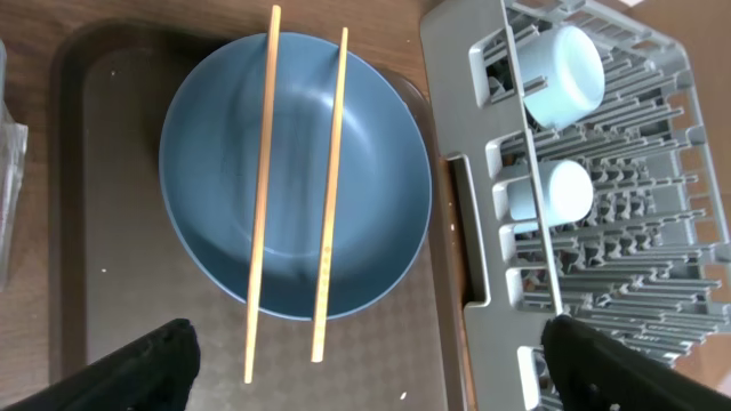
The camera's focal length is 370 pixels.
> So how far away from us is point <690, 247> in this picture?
0.589 m.
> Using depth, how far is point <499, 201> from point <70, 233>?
0.324 m.
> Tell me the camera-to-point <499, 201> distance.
0.344 m.
